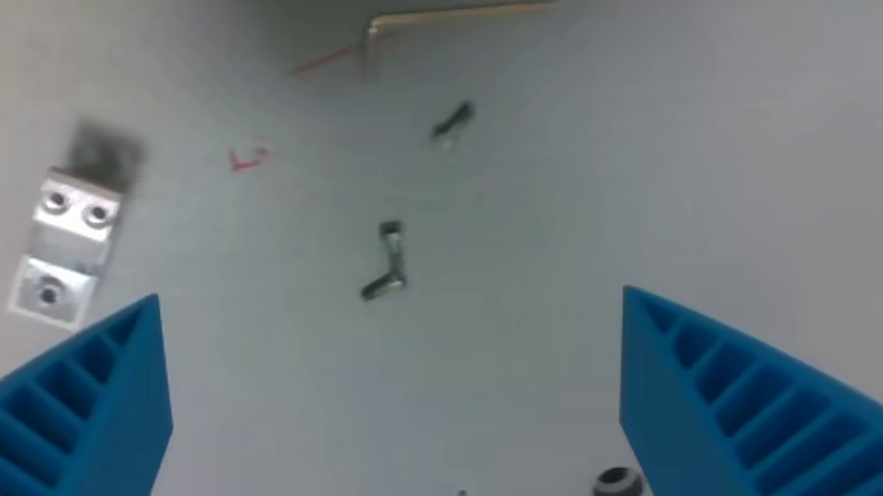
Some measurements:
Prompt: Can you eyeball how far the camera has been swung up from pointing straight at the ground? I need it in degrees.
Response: 25

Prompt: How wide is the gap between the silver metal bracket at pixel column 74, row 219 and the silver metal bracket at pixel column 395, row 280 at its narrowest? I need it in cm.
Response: 8.0

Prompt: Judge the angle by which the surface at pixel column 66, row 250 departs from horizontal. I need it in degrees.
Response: 14

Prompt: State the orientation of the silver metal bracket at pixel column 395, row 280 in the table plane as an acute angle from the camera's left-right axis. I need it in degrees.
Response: 74

